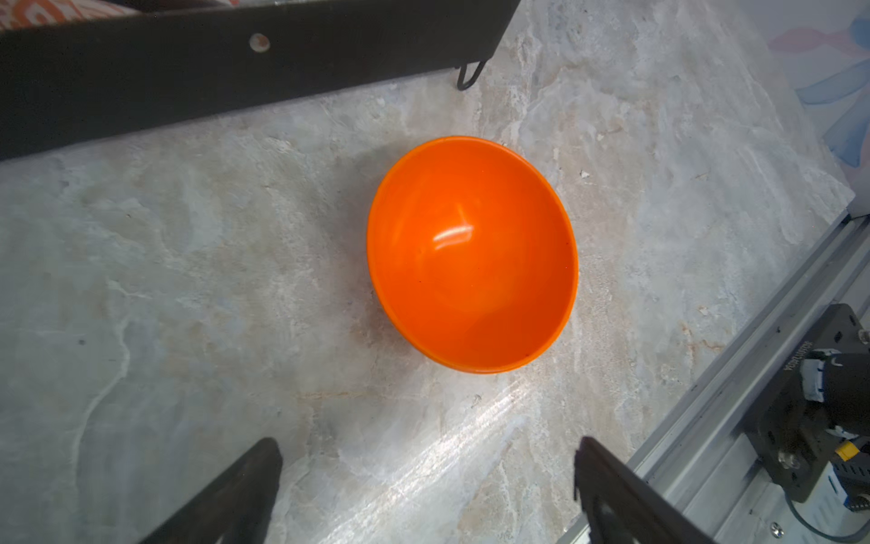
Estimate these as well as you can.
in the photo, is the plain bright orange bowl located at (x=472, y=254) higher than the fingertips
Yes

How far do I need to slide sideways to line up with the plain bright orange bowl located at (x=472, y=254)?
Right: 0.030 metres

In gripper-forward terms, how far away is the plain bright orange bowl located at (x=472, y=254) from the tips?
About 0.112 metres

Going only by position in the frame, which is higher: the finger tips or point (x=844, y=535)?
The finger tips

